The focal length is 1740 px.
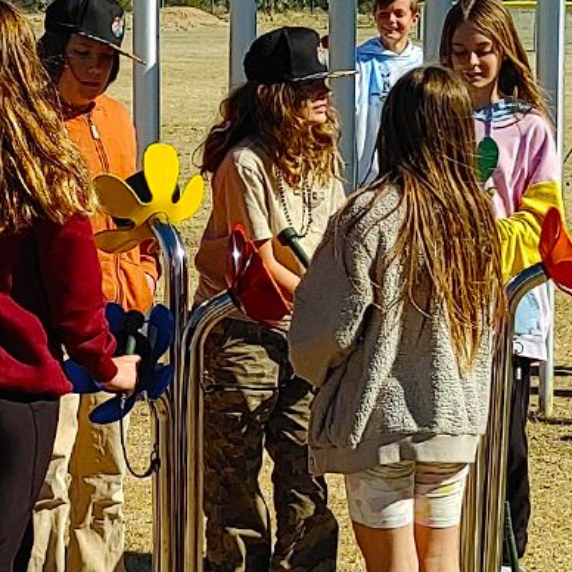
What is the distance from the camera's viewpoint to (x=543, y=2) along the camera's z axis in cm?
782

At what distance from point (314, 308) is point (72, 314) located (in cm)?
56

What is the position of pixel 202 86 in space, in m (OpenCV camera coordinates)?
(-1.33, -3.19, 27.72)

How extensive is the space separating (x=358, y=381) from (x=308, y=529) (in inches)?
55.0

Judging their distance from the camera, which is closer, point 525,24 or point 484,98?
point 484,98

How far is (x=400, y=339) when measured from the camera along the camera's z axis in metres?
4.02

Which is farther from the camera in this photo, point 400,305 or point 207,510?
point 207,510

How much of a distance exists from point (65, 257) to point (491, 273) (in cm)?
102

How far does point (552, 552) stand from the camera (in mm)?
6426

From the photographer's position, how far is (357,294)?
3.96 m

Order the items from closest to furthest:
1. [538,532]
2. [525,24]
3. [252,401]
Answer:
1. [252,401]
2. [538,532]
3. [525,24]

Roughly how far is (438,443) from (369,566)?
347 mm

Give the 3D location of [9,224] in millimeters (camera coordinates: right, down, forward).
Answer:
(-596, -132, 3743)

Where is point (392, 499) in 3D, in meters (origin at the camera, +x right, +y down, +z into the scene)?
(0.25, 0.50, 4.09)

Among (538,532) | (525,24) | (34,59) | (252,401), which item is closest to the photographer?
(34,59)

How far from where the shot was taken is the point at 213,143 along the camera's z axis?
5084 mm

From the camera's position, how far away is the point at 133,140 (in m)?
5.21

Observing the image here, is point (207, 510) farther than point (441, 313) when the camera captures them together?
Yes

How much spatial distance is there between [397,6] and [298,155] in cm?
325

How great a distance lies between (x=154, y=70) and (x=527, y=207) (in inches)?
96.3

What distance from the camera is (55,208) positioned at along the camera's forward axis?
376 centimetres

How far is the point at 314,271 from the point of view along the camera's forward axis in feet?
13.2

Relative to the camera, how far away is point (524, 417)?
5.67 m
